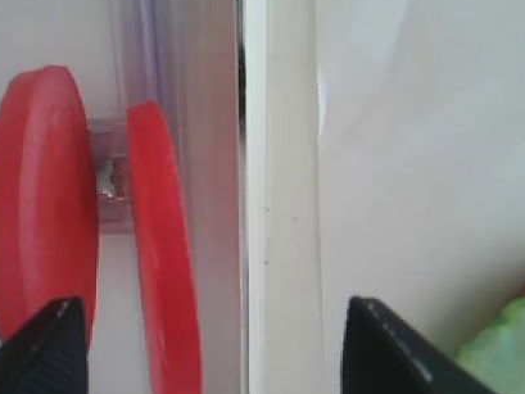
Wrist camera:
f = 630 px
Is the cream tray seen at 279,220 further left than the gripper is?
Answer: no
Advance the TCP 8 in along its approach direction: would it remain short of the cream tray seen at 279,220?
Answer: no
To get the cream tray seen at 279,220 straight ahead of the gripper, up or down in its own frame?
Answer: down
